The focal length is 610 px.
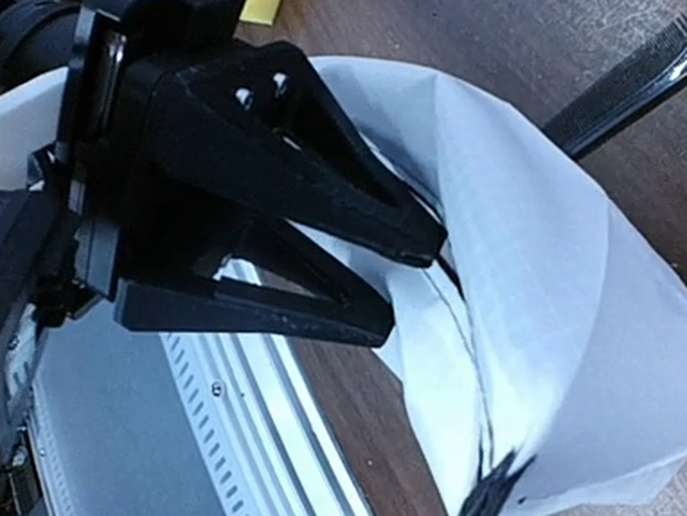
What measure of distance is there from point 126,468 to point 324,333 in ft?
1.394

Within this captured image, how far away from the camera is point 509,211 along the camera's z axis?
0.387 ft

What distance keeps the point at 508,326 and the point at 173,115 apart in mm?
86

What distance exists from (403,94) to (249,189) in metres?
0.050

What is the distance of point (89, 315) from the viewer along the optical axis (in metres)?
0.589

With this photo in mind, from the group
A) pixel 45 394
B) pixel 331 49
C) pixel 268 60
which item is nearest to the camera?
pixel 268 60

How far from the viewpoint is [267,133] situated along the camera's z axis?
0.140m

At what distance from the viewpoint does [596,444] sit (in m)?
0.095

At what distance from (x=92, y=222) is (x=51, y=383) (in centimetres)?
62.9

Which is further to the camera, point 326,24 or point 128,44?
point 326,24

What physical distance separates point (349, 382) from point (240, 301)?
165 mm

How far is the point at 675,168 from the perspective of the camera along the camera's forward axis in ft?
0.668

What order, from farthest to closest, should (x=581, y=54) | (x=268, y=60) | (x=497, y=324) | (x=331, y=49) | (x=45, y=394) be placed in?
(x=45, y=394)
(x=331, y=49)
(x=581, y=54)
(x=268, y=60)
(x=497, y=324)

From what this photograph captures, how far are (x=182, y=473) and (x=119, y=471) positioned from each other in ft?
0.426

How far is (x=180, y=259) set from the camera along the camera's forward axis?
16.9 cm

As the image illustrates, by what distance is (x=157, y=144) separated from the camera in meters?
0.138

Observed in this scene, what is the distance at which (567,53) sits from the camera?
240mm

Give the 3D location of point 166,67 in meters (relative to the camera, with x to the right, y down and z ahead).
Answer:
(-0.042, -0.045, 0.135)

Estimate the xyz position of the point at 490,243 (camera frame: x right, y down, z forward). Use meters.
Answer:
(0.028, -0.003, 0.114)

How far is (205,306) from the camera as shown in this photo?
164 mm

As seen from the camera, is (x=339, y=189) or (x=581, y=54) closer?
(x=339, y=189)

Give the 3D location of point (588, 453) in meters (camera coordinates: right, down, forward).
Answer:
(0.042, 0.033, 0.095)

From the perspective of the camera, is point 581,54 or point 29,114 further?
point 581,54
